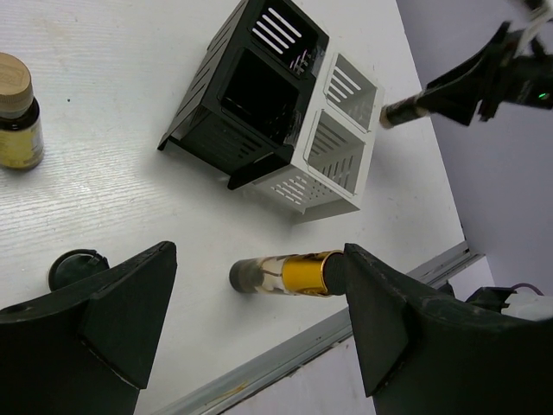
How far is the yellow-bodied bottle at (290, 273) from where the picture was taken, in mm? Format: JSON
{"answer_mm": 330}
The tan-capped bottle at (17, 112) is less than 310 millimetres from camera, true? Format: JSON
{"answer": true}
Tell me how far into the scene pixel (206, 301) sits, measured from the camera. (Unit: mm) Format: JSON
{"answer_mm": 409}
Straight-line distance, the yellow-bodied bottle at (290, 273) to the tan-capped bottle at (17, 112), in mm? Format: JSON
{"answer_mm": 251}
